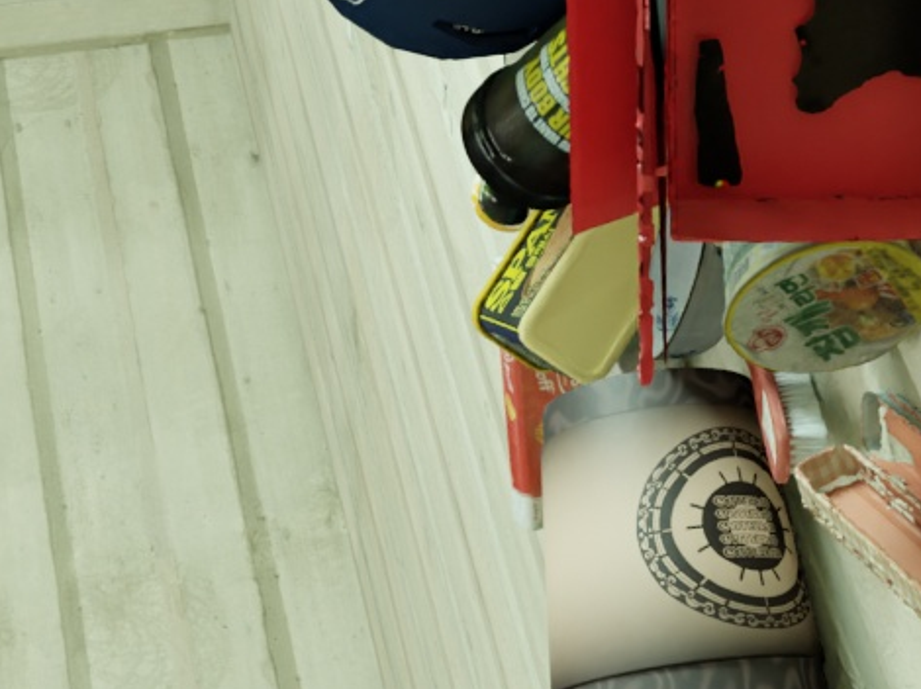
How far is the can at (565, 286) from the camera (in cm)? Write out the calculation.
Endpoints: (569, 209), (569, 378)
Physical span ≈ 11.0 cm
Apparent span = 378 − 209 = 169 px
Focal length ≈ 1800 px
Depth = focal length × physical span ÷ apparent span = 1800 × 11.0 ÷ 169 = 117.2 cm
